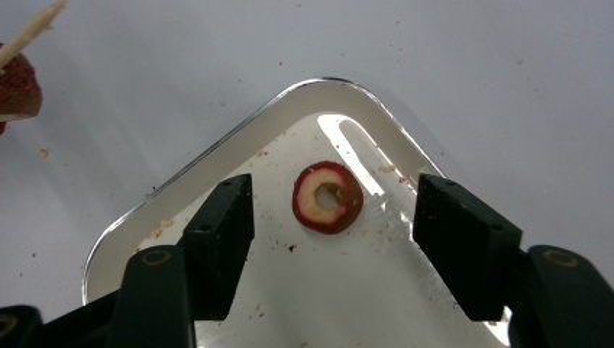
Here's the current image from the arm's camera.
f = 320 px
| object width the fruit at [326, 195] | 2.7 cm |
| depth of the white tray at [346, 289] | 13.4 cm |
